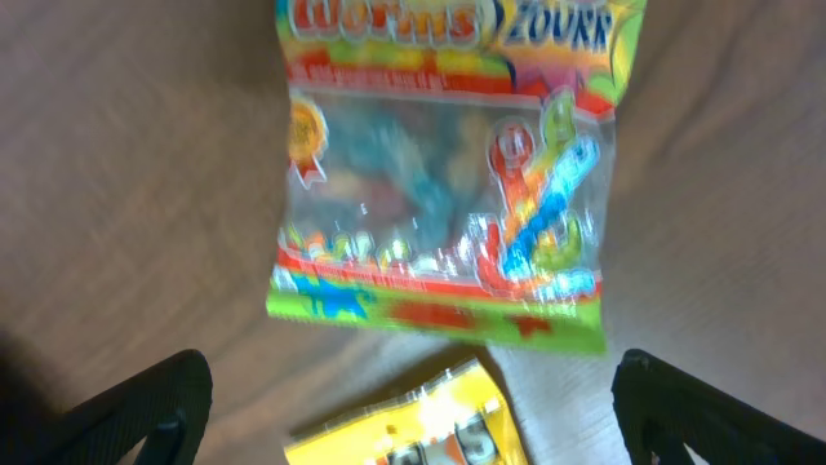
Q: State the lateral offset of the yellow packet with respect to the gripper tips.
A: 0.016m right
Q: in gripper frame, up/down to the yellow packet?
A) 0.086m down
B) 0.086m up
A: A)
Q: Quick one: depth of the yellow packet?
A) 0.373m
B) 0.187m
C) 0.093m
D) 0.047m
A: B)
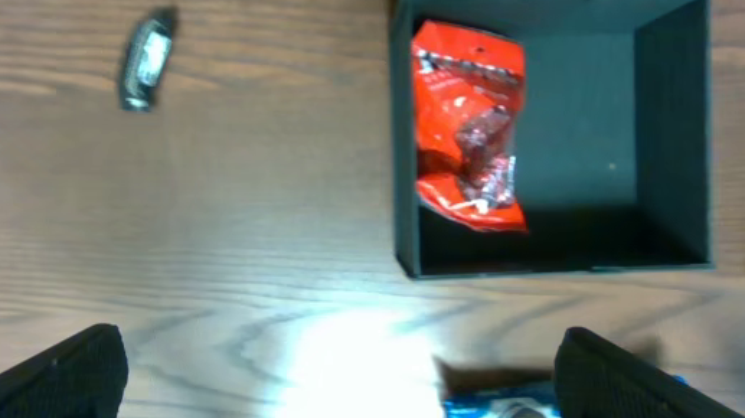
Q: State the lateral offset of the Oreo packet with respect to the gripper tips.
A) 0.129m left
B) 0.129m right
A: B)
Q: in gripper frame, up/down to the Oreo packet?
A) 0.231m down
B) 0.231m up
A: A)
Q: Quick one: depth of the Oreo packet?
A) 0.180m
B) 0.343m
C) 0.049m
D) 0.094m
A: B)
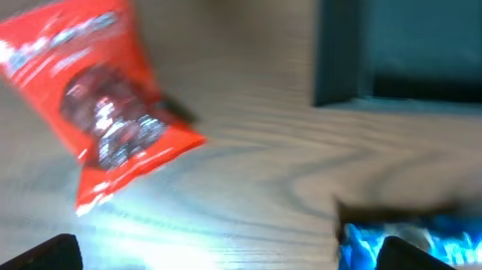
Q: State the lateral offset of the Oreo packet at (463, 239) with respect to the gripper tips.
A) 0.221m right
B) 0.221m left
A: A)
Q: Quick one: depth of the Oreo packet at (463, 239)?
A) 0.447m
B) 0.296m
A: B)
